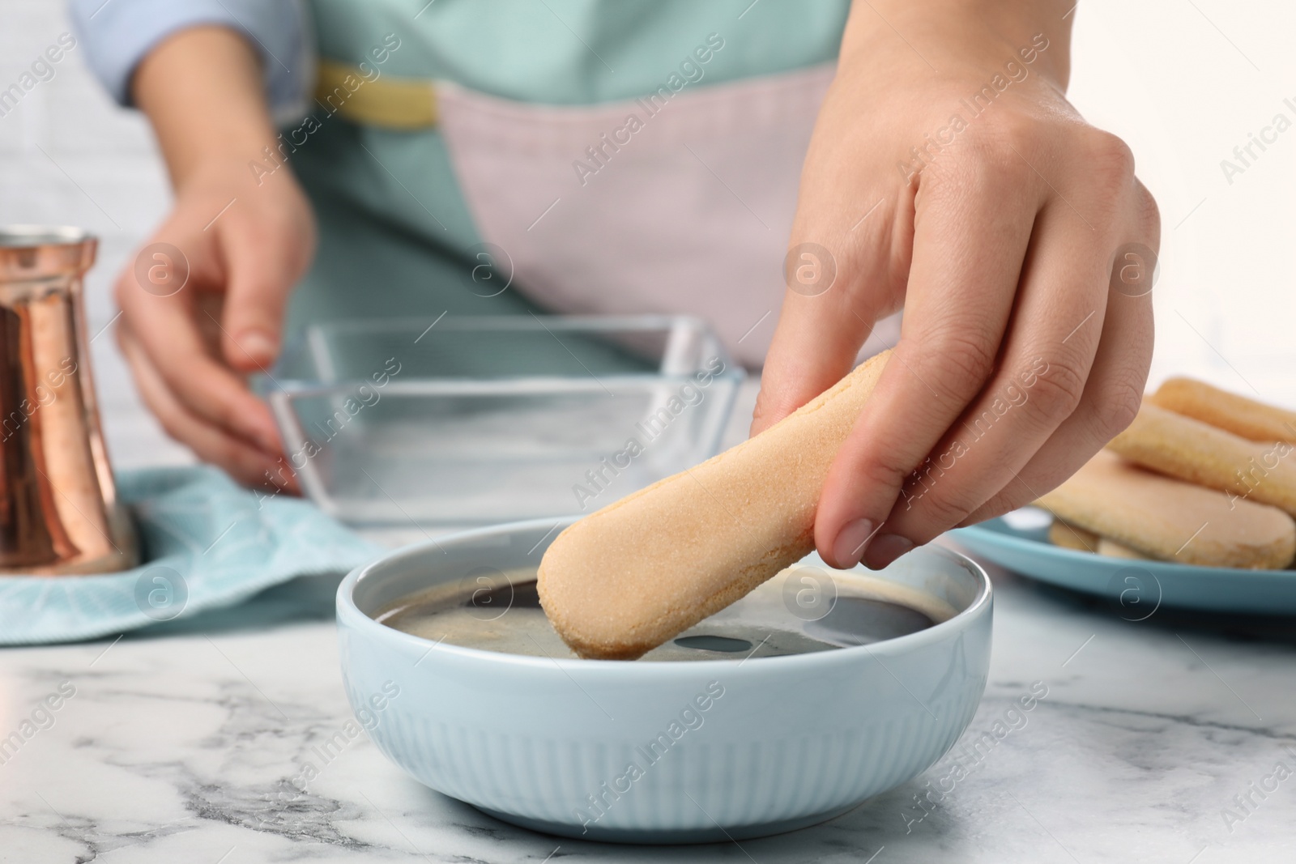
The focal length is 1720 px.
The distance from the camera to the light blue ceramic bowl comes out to 35 centimeters.
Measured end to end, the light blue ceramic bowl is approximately 13 centimeters.
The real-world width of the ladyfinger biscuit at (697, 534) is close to 3 centimeters.
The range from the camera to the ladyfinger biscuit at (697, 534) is 39 centimeters.
